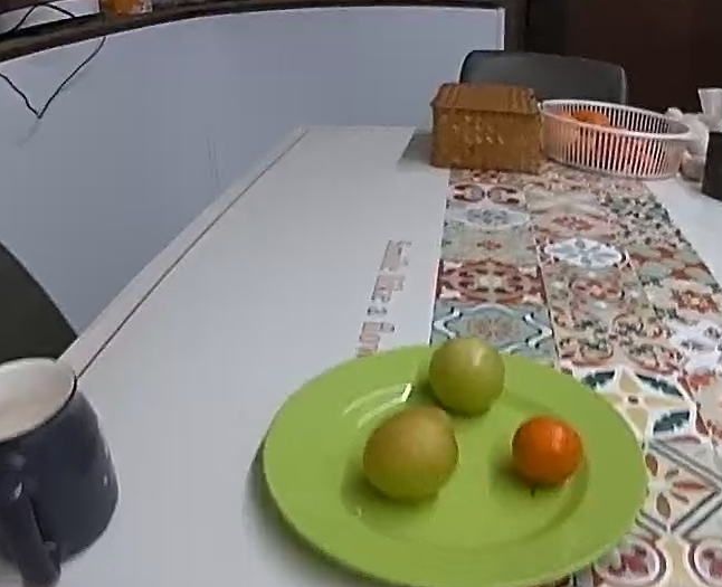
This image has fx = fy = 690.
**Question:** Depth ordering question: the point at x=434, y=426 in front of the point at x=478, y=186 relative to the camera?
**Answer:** yes

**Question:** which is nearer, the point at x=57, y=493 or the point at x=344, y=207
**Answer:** the point at x=57, y=493

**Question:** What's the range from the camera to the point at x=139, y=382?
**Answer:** 0.494 meters

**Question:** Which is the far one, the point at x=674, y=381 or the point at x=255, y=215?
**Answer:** the point at x=255, y=215

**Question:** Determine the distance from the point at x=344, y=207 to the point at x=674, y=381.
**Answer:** 0.472 meters

